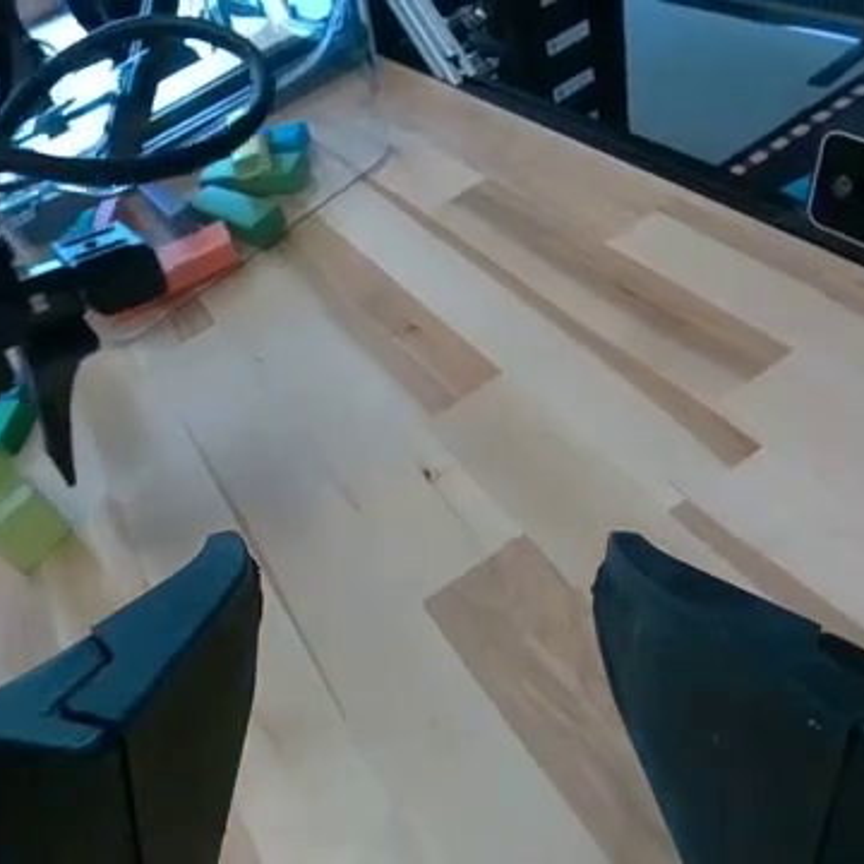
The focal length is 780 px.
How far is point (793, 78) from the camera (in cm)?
183.4
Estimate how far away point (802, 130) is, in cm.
169.6
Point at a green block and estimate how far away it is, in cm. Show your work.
Pixel: (27, 529)
Endpoints: (0, 555), (51, 504)
Apparent span = √((51 - 0)² + (555 - 504)²) = 72 px
Physical span ≈ 3.1 cm
Distance = focal length × physical span / apparent span = 780 × 3.1 / 72 = 33.6 cm
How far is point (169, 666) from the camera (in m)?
0.068
